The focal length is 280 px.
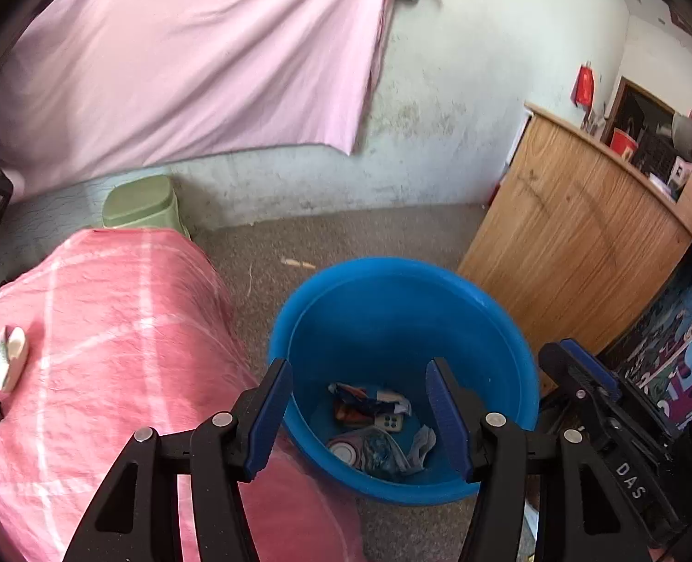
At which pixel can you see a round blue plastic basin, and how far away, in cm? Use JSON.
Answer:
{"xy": [401, 303], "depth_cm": 35.0}

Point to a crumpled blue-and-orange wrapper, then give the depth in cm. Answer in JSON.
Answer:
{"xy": [354, 398], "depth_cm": 42.1}

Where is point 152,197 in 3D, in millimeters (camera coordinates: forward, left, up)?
(627, 537, 236)

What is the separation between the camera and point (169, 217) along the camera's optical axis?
2.138 feet

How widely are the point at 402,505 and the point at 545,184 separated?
0.552 metres

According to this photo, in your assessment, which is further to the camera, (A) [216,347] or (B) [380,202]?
(B) [380,202]

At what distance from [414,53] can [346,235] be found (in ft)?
2.722

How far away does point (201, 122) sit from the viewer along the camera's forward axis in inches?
26.86

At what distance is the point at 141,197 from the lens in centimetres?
62.0

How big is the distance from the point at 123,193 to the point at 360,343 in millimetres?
806

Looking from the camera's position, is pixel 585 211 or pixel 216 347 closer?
pixel 216 347

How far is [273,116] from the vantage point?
2.619ft

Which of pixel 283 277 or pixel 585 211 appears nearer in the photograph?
pixel 585 211

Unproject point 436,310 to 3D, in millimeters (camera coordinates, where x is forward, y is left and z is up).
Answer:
(343, -114, -37)

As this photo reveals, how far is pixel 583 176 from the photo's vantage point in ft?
1.124

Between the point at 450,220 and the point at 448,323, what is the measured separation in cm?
127.0

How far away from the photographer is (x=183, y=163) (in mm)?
776

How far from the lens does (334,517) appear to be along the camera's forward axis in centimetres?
14.4

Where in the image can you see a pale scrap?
[424,444]

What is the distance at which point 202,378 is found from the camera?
0.146m
